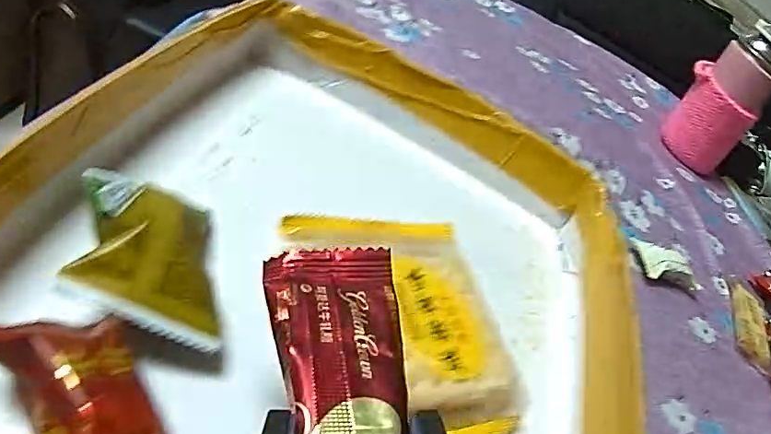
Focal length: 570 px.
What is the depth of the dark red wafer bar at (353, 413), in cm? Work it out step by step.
Actual size ≈ 2.4 cm
Opposite edges: (297, 418), (408, 409)
Size in the image = √((408 − 297)² + (418 − 409)²) = 111 px
Distance from the camera = focal length × actual size ÷ size in the image = 570 × 2.4 ÷ 111 = 12.3 cm
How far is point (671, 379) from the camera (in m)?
0.275
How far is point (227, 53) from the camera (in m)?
0.272
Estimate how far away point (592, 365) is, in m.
0.233
